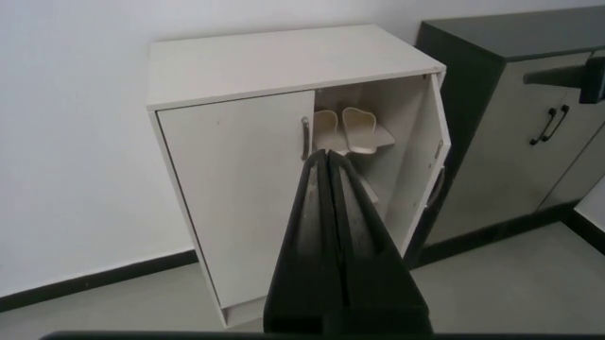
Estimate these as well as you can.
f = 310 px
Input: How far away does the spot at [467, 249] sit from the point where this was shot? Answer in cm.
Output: 124.6
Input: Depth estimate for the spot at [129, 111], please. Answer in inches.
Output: 28.5
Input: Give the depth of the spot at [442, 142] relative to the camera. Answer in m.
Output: 0.604
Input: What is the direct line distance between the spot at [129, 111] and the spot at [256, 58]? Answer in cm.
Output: 36.4
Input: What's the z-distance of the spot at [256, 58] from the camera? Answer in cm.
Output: 57.0
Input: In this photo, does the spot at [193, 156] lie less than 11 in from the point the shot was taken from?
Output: No.
